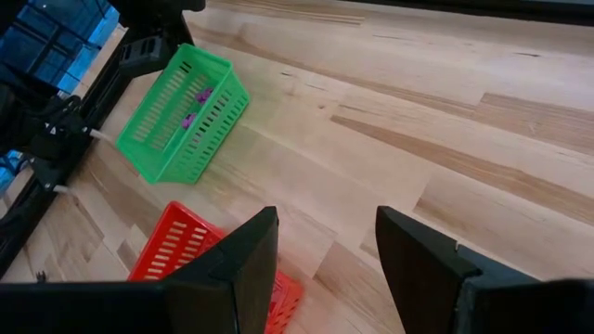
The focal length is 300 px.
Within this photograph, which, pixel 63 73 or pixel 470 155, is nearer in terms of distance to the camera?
pixel 470 155

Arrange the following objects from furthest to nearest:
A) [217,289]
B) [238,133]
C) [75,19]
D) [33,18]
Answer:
[75,19] > [33,18] > [238,133] > [217,289]

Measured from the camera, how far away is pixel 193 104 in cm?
39.9

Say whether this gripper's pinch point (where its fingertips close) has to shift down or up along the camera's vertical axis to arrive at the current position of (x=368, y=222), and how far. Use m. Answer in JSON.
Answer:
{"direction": "down", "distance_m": 0.028}

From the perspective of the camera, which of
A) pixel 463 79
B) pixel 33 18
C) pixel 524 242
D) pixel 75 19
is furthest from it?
pixel 75 19

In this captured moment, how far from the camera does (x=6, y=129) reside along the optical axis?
419mm

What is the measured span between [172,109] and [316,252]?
0.879 feet

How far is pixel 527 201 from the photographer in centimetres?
20.4

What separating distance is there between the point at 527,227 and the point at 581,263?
0.104ft

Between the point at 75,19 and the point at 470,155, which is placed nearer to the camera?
the point at 470,155

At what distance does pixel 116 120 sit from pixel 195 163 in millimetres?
255

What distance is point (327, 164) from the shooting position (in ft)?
0.94

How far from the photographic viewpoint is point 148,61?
0.33 m

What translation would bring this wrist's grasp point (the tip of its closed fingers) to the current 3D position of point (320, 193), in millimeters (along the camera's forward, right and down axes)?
(170, 6, 6)

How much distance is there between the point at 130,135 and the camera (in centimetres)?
37.1

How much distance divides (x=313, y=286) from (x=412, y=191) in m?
0.11

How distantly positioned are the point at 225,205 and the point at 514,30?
1.026 ft

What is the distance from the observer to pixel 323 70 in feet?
1.08

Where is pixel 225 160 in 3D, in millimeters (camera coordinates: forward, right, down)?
(350, -91, -7)

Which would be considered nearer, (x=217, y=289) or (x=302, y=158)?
(x=217, y=289)

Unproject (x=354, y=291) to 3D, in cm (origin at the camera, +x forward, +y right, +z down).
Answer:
(23.6, 4.0, 9.9)

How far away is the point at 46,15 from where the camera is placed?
8.321ft

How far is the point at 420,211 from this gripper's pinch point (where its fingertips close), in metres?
0.15

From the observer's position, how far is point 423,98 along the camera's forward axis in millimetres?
264

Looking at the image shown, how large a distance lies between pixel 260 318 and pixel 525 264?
19.5 cm

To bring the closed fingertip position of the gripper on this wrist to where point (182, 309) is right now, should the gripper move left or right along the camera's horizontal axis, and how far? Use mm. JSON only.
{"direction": "left", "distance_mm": 26}

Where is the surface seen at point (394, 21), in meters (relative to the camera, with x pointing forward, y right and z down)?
(0.306, 0.094, -0.148)
